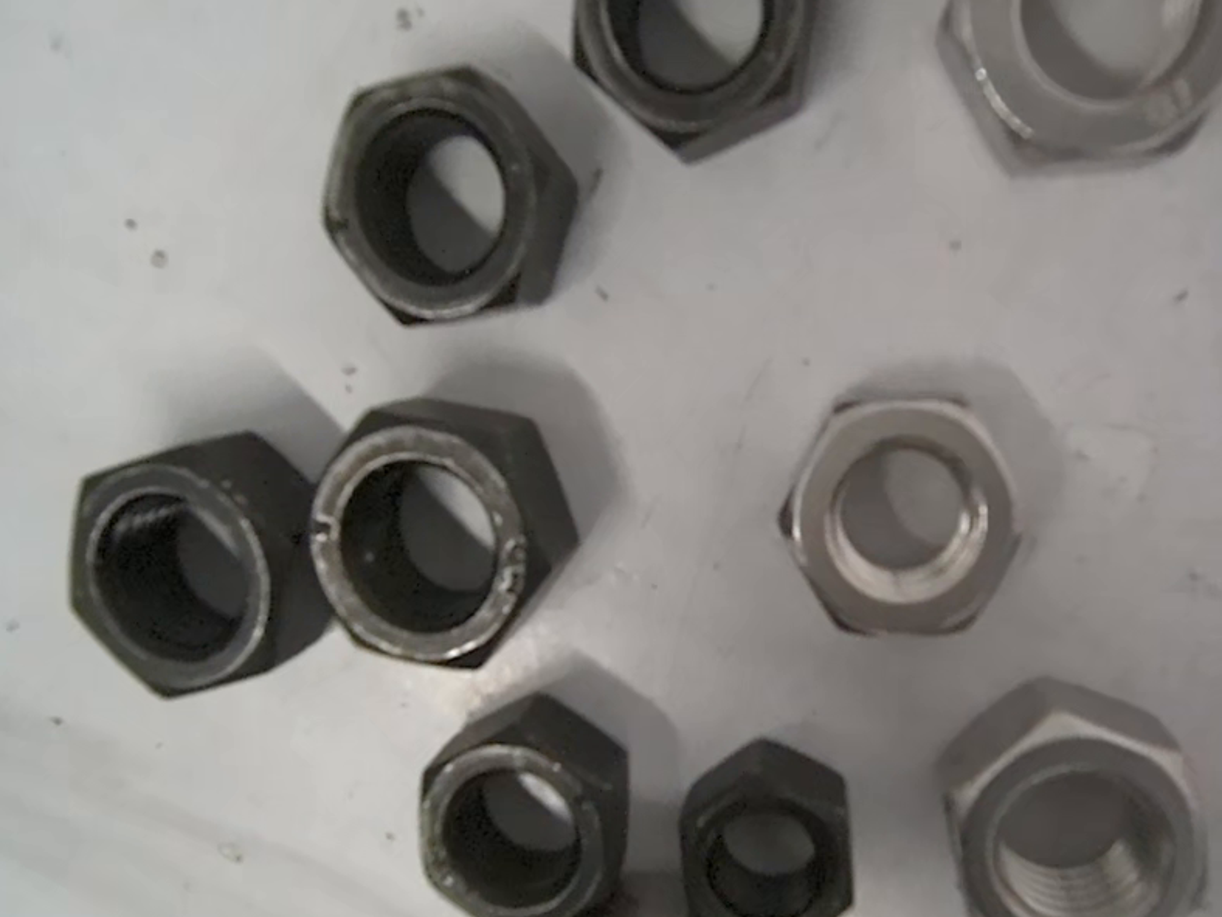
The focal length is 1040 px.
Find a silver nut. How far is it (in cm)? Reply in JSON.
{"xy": [1078, 835], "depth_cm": 11.0}
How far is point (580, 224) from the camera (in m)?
0.106
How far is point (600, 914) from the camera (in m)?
0.111
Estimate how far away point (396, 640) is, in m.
0.103
